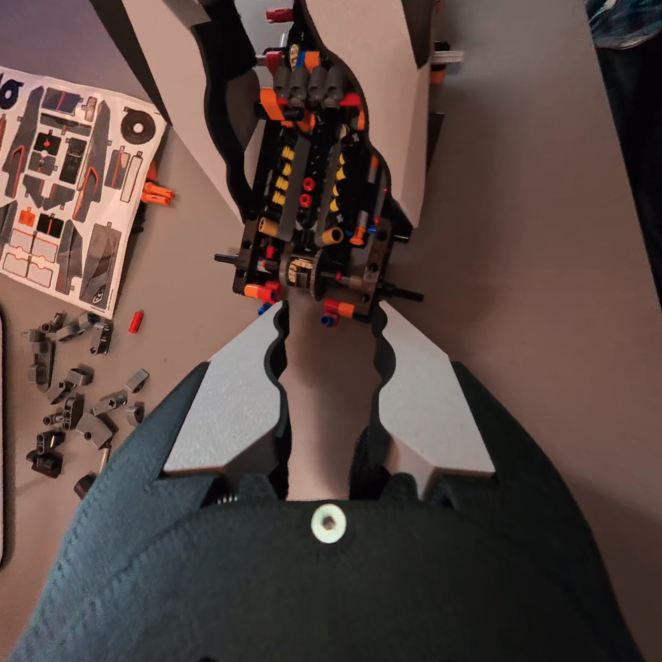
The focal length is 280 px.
Query: Distance of the surface at (362,204) from the lens, in cm? Roughly is fine.
Result: 14
Query: Depth check: which is nearer the camera, the surface at (630,406) or the surface at (11,256)?
Result: surface at (630,406)
Query: Are the camera and the surface at (452,589) separated by more than 3 centimetres? Write 1 for yes and 0 for no.
Result: 1
